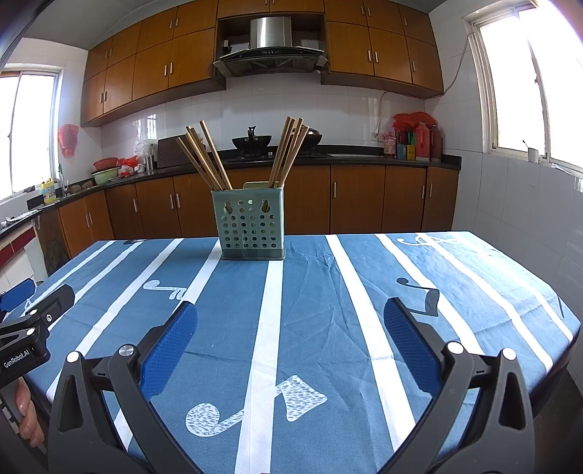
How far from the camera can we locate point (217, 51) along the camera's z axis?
131.3cm

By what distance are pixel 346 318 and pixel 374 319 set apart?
3.8 centimetres

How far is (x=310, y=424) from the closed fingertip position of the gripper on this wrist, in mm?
131

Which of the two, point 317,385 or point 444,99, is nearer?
point 317,385

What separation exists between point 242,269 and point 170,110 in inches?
85.43

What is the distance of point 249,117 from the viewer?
1817 mm

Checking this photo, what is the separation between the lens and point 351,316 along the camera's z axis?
28.2 cm

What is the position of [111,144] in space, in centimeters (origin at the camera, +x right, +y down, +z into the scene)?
(-205.1, -105.3, 179.1)

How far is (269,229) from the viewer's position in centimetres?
41.7

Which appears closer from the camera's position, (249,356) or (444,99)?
(249,356)

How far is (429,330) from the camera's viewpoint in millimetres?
74

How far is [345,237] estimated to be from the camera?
21.21 inches

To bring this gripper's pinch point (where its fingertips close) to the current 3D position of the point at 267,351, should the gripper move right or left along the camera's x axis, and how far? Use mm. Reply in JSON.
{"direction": "left", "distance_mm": 28}

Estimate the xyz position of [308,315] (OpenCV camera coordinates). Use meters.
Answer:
(0.023, 0.106, 0.289)

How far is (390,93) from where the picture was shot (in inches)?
68.07

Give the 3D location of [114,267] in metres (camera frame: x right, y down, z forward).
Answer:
(-0.406, 0.070, 0.398)

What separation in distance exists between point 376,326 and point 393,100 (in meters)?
2.276

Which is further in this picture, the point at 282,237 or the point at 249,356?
the point at 282,237

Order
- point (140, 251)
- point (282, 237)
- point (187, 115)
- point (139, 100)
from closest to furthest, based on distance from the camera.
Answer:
point (282, 237) < point (140, 251) < point (139, 100) < point (187, 115)

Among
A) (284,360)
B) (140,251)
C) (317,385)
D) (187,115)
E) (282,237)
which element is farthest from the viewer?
(187,115)

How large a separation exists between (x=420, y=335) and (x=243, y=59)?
186.6 centimetres

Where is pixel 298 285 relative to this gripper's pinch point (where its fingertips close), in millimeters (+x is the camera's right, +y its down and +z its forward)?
(10, 42, 227)

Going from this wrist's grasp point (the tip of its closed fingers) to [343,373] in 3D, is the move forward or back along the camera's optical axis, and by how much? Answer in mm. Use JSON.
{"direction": "forward", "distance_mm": 71}

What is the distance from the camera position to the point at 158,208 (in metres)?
1.516

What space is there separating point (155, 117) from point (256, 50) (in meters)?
1.256

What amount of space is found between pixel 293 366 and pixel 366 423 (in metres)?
0.099

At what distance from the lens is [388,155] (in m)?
1.871
